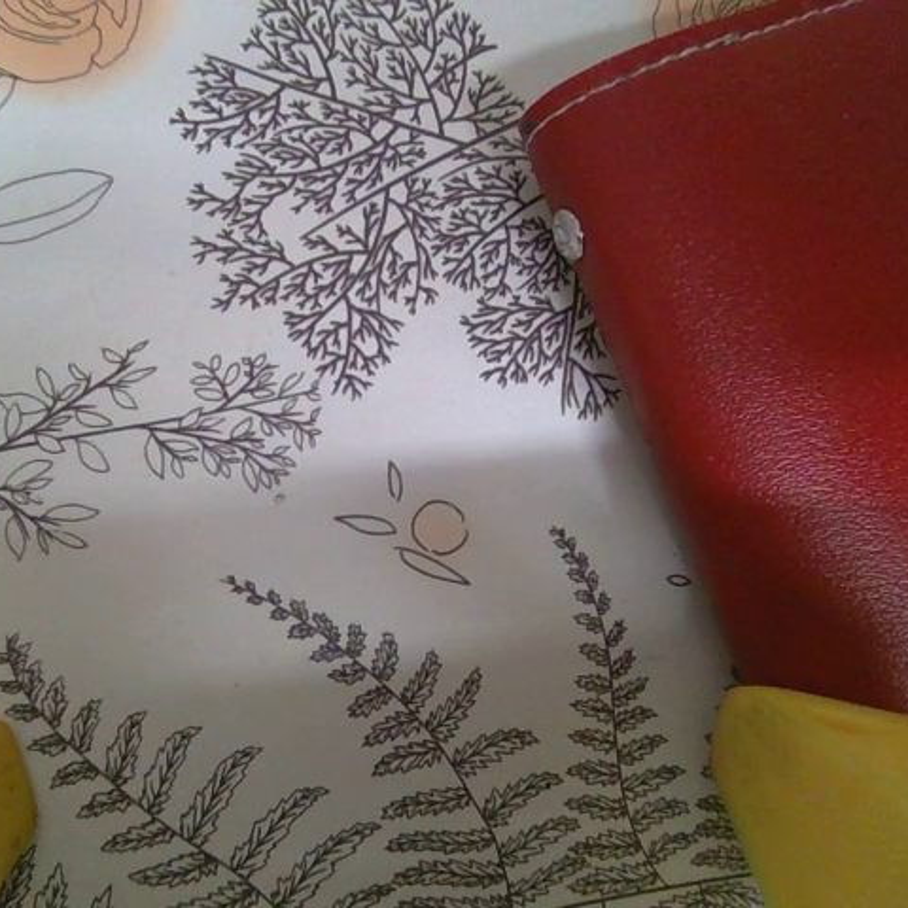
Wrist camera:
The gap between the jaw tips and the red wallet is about 0.082 metres.
